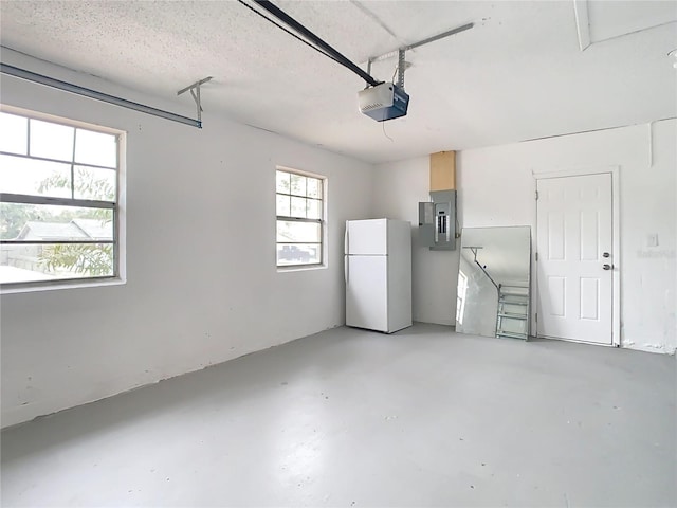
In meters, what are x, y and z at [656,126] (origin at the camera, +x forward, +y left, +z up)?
(4.03, -3.64, 1.46)

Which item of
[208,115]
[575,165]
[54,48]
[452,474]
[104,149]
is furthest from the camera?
[575,165]

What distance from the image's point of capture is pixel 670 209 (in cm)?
399

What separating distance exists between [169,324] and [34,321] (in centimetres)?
101

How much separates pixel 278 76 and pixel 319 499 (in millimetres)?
2920

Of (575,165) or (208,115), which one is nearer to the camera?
(208,115)

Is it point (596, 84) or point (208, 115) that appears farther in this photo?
point (208, 115)

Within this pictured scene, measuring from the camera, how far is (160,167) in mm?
3266

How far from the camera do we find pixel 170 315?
132 inches

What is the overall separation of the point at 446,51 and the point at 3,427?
4.05 m

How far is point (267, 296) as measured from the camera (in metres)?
4.30

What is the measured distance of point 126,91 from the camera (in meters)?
3.05

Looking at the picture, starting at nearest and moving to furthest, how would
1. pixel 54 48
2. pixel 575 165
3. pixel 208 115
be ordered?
pixel 54 48 < pixel 208 115 < pixel 575 165

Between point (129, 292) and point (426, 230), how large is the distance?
4058 mm

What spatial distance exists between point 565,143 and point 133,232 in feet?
16.7

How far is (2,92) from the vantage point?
2432 millimetres

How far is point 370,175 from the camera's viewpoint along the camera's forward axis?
614 cm

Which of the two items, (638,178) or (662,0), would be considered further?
(638,178)

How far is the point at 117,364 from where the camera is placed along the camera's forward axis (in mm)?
2986

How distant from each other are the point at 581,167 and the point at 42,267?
574 cm

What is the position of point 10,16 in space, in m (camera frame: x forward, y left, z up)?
(2.09, 1.95, 1.41)

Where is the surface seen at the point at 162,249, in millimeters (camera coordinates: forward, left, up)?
(3287, 1648, 45)

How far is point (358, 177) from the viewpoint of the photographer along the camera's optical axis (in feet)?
19.1
